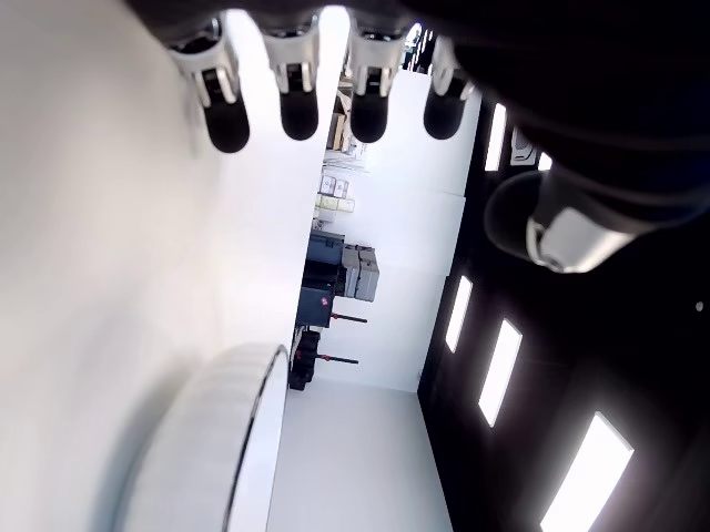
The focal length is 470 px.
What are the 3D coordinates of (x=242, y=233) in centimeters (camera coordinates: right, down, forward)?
(-5.4, -2.0, 22.0)

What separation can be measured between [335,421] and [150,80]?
3250 mm

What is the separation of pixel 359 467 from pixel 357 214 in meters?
1.81

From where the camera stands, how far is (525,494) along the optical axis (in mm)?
2066

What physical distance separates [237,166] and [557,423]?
7.529ft

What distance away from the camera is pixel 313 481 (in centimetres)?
254.9

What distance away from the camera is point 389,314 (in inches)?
145.05

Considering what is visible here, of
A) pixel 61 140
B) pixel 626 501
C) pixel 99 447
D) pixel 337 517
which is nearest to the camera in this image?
pixel 61 140

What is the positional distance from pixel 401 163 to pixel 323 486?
2.28 m

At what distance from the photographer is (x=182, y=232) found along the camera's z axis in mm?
137

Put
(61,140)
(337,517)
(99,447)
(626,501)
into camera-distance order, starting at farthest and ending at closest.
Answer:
(337,517), (626,501), (99,447), (61,140)

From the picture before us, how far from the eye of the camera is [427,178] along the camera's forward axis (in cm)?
337.2

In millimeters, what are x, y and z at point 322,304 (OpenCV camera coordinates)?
(-218, 204, 3242)

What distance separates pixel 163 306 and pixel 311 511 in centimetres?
254.9

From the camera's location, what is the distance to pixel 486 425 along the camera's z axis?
267.3 cm

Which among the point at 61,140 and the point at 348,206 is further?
the point at 348,206

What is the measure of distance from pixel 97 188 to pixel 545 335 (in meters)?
2.59

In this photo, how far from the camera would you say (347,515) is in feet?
7.69

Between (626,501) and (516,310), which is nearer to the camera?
(626,501)

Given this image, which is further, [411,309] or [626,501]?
[411,309]

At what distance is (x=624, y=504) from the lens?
139.4cm

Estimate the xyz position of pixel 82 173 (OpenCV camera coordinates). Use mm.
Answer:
(-51, -19, 73)

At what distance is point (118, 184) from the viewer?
0.293 feet
